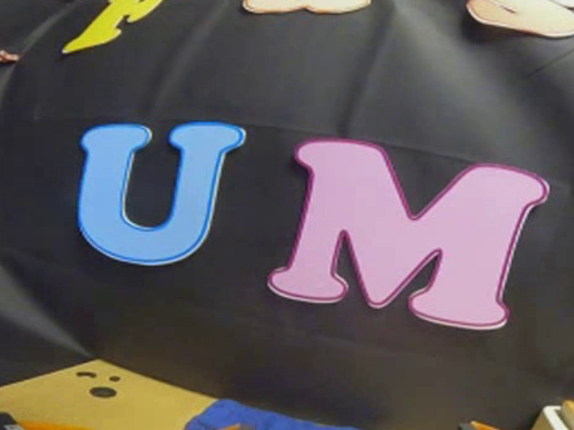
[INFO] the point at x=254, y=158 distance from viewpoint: 59.8 cm
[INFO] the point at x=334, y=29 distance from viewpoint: 54.8 cm
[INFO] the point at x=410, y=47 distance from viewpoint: 51.5 cm
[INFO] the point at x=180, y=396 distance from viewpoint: 68.8 cm
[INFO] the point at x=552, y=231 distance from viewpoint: 46.2 cm
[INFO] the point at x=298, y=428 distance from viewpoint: 58.7 cm
